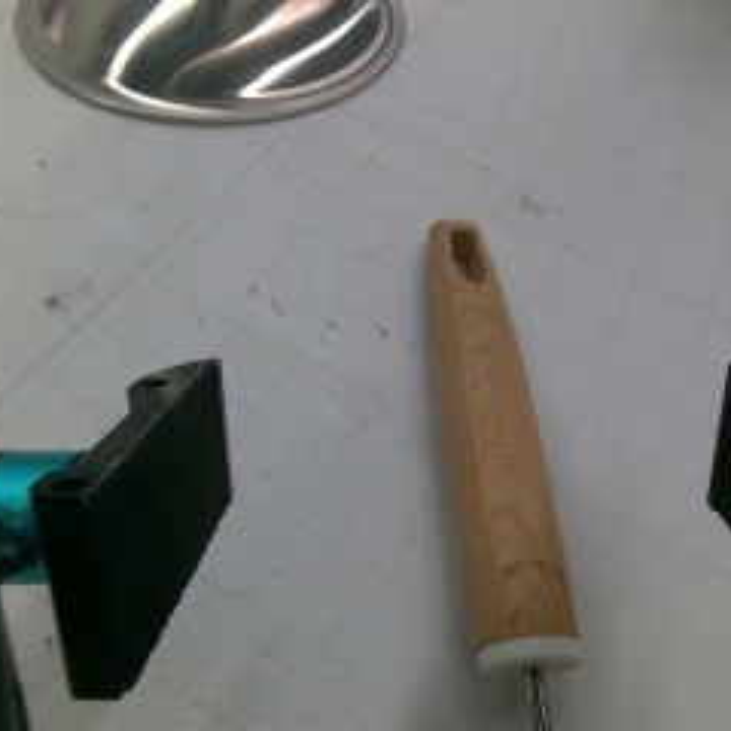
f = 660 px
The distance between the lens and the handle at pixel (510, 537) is 13.3 centimetres.
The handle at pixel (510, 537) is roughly 2.1 centimetres across.
